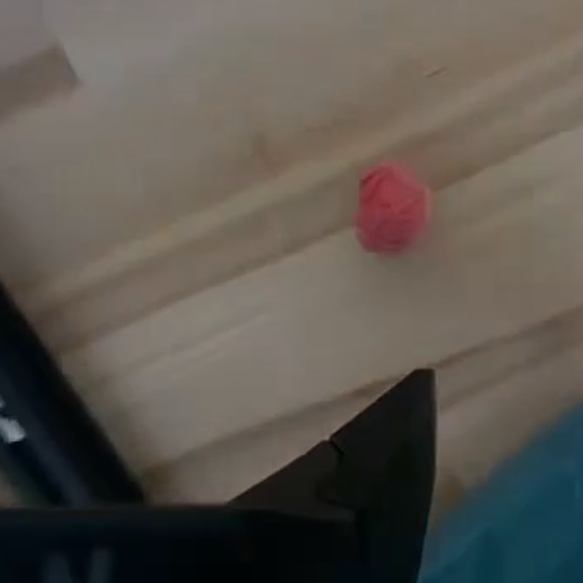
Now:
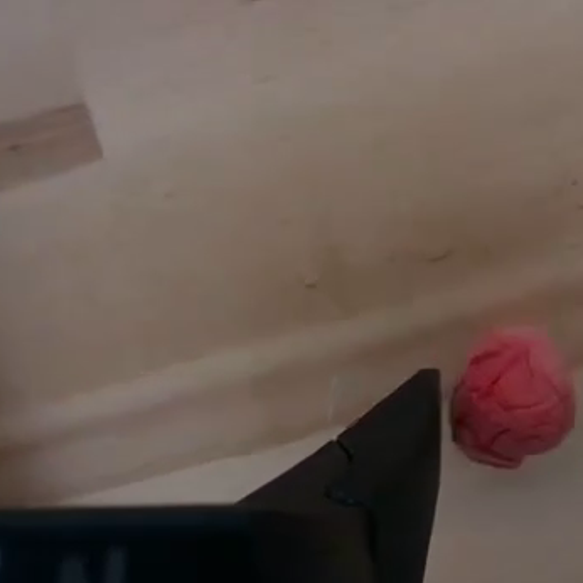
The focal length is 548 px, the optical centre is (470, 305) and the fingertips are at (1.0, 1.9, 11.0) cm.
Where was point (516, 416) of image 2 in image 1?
[390, 210]
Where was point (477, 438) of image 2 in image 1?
[368, 232]
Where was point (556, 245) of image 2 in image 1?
[409, 106]
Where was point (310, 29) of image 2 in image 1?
out of view
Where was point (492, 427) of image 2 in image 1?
[376, 221]
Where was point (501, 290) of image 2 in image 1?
[377, 142]
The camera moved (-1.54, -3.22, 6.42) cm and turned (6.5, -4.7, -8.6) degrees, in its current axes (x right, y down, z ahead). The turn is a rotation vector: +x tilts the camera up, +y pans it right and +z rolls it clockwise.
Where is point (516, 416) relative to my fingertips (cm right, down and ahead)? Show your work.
Match in image 1: (390, 210)
Lens distortion: small
Corrected for the turn = (390, 210) rotated by (-6.5, 4.7, 8.6) degrees = (446, 266)
Parallax in y = 266 - 416 = -150 px
Pixels from centre = 266 - 305 = -39 px
Depth = (focal length × move down - pixels from centre × move ahead) / parallax = (548 × (-3.22) - (-39) × 6.42) / (-150) = (-1764.56 - (-250.38)) / (-150) = -1514.18 / (-150) = 10.1 cm
Right of the camera = (x - centre x) × depth / focal length = (516 - 470) × 10.1 / 548 = 0.8 cm
Down from the camera = (y - centre y) × depth / focal length = (416 - 305) × 10.1 / 548 = 2.0 cm
From the fingertips = (right, down, depth) - fingertips = (0.8, 2.0, 10.1) - (1.0, 1.9, 11.0) = (-0.2, 0.1, -0.9) cm
Between the fingers? yes
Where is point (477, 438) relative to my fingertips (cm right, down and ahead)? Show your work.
Match in image 1: (368, 232)
Lens distortion: small
Corrected for the turn = (368, 232) rotated by (-6.5, 4.7, 8.6) degrees = (422, 284)
Parallax in y = 284 - 438 = -154 px
Pixels from centre = 284 - 305 = -21 px
Depth = (focal length × move down - pixels from centre × move ahead) / parallax = (548 × (-3.22) - (-21) × 6.42) / (-154) = (-1764.56 - (-134.82)) / (-154) = -1629.74 / (-154) = 10.6 cm
Right of the camera = (x - centre x) × depth / focal length = (477 - 470) × 10.6 / 548 = 0.1 cm
Down from the camera = (y - centre y) × depth / focal length = (438 - 305) × 10.6 / 548 = 2.6 cm
From the fingertips = (right, down, depth) - fingertips = (0.1, 2.6, 10.6) - (1.0, 1.9, 11.0) = (-0.9, 0.7, -0.4) cm
Between the fingers? yes
